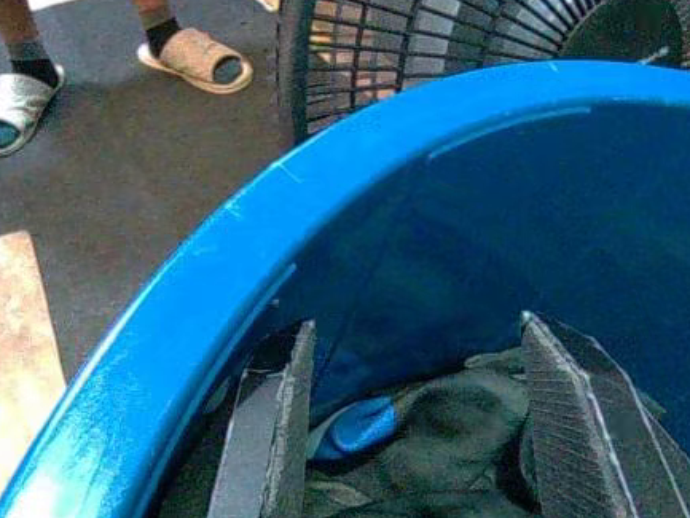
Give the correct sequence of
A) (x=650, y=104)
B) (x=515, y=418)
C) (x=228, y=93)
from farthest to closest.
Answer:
(x=228, y=93), (x=515, y=418), (x=650, y=104)

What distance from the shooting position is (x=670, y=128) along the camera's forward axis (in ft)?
0.573

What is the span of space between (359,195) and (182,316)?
0.045 metres

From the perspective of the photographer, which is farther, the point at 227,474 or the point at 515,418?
the point at 515,418

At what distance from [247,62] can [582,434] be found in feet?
3.948

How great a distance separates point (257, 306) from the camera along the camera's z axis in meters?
0.102

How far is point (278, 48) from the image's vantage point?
0.285m

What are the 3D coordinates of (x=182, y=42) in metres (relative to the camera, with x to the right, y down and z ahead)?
(-0.293, -0.392, 1.188)

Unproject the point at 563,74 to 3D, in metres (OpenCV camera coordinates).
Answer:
(0.054, -0.046, 0.164)

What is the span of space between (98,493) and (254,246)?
0.046m

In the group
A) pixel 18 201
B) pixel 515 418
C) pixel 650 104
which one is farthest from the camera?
pixel 18 201

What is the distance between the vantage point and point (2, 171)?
1064 millimetres

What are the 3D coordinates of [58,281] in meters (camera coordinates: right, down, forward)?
(-0.389, 0.032, 0.887)

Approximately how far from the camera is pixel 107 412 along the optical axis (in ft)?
0.275

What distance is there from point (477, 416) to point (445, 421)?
0.013m

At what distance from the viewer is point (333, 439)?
0.821ft

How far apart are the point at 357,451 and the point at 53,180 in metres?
0.937

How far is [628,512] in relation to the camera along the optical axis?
69mm

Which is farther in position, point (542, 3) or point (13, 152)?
point (13, 152)

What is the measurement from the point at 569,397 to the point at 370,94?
0.722ft

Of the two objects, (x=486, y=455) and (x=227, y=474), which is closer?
(x=227, y=474)

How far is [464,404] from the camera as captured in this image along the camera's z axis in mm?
255

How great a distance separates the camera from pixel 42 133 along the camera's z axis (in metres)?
1.134
